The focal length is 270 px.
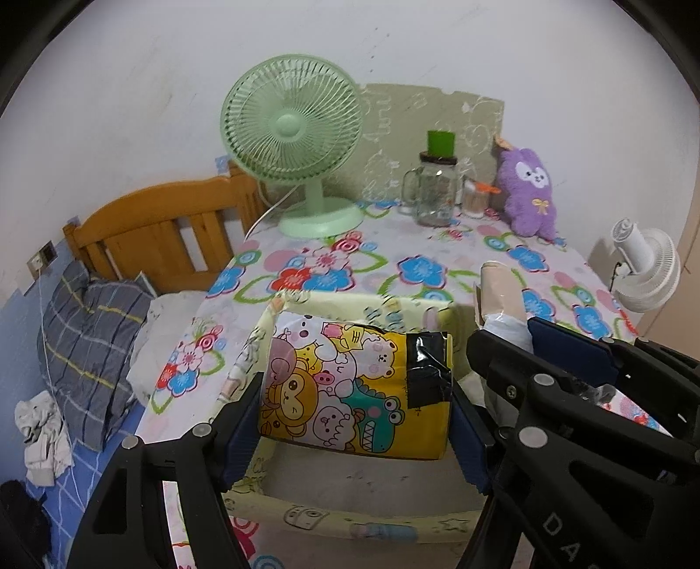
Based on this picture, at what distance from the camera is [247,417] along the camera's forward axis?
0.278 ft

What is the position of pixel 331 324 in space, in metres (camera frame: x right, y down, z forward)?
(-0.009, 0.007, 0.108)

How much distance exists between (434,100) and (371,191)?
0.892 feet

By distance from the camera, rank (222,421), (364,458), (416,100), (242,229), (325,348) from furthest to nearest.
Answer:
(242,229) → (416,100) → (364,458) → (325,348) → (222,421)

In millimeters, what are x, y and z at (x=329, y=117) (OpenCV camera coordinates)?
(-32, -265, 311)

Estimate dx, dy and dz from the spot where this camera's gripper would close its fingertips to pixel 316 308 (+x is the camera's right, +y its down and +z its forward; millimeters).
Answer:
(-27, -33, 74)

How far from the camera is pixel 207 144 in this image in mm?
500

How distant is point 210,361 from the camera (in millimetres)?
278

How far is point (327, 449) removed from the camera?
92 millimetres

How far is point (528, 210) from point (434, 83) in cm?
33.9

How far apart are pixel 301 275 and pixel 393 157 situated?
36.7 centimetres

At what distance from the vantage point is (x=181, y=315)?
0.461 meters

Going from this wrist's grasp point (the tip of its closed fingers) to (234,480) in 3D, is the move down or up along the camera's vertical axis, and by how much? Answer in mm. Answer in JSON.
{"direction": "down", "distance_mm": 20}

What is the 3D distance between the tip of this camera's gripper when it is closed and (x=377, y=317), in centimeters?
7.7

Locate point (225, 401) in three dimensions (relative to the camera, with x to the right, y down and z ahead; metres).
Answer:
(-0.074, 0.055, 0.137)

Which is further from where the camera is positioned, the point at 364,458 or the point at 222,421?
the point at 364,458

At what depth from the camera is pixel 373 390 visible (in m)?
0.097

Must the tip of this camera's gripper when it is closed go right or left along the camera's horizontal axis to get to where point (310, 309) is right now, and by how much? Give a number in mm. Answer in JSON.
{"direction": "left", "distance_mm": 32}

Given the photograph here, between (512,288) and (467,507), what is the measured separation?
16.7cm

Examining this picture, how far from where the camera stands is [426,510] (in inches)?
6.10

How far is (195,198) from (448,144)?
60.3 centimetres

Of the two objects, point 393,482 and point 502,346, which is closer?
point 502,346

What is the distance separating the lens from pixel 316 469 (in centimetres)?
18.6

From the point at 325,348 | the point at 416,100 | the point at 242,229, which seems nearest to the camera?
the point at 325,348

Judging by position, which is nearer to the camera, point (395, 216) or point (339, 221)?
point (339, 221)

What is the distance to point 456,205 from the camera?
0.584m

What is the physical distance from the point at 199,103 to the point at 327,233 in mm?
479
